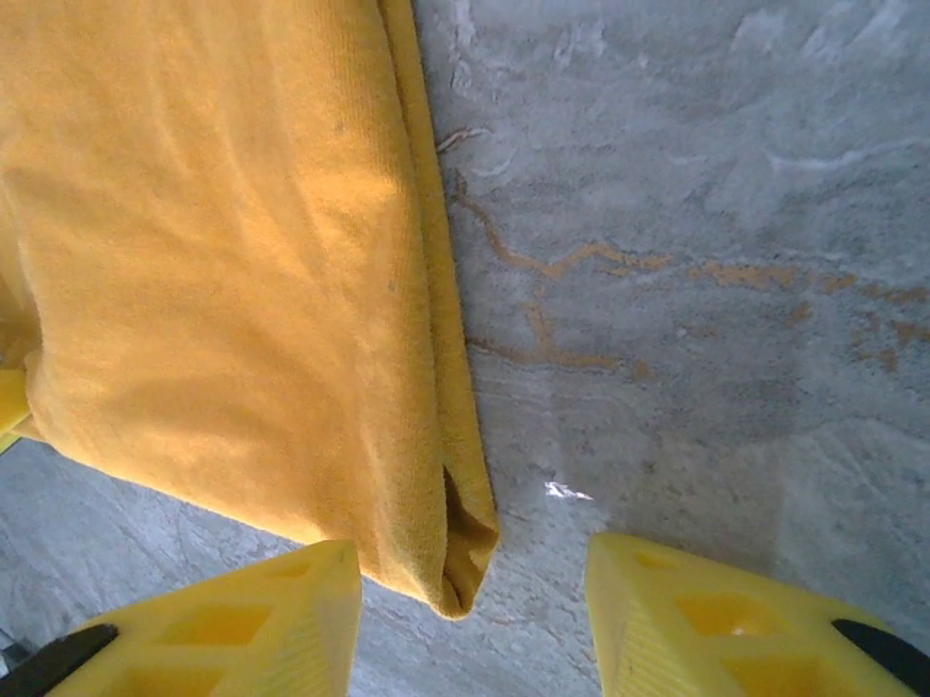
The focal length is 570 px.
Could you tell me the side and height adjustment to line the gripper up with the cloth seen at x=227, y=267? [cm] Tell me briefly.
5.5 centimetres to the left and 3.4 centimetres up, roughly.
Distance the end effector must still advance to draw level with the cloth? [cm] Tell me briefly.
Roughly 5.4 centimetres ahead of the tips.
